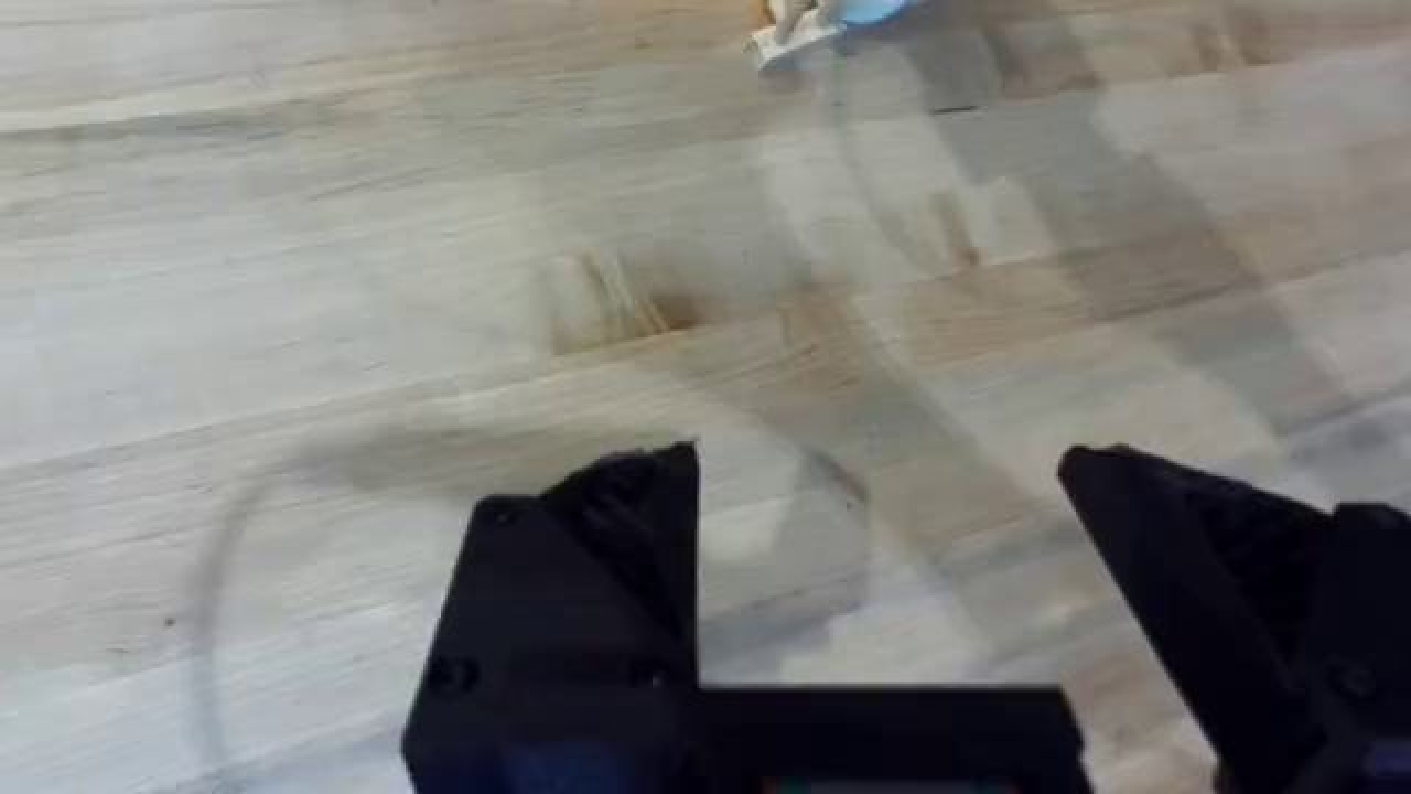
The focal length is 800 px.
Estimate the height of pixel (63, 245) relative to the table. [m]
Approx. 0.000 m.
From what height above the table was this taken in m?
Approx. 0.379 m.
